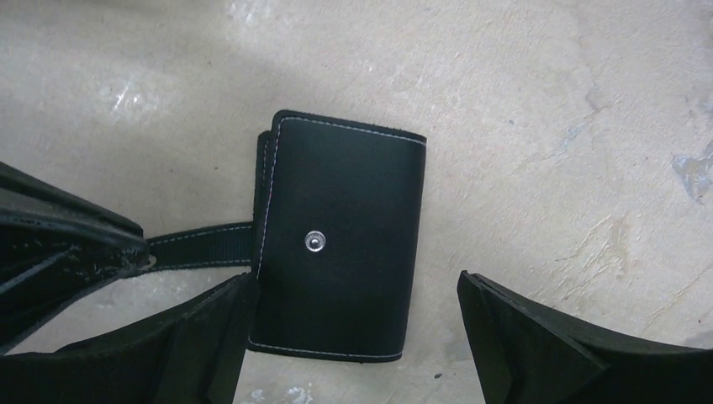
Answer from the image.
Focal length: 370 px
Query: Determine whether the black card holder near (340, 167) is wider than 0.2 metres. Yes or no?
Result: no
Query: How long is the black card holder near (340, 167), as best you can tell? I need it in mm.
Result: I'd guess 103 millimetres.
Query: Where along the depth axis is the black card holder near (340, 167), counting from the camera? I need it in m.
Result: Around 0.16 metres.
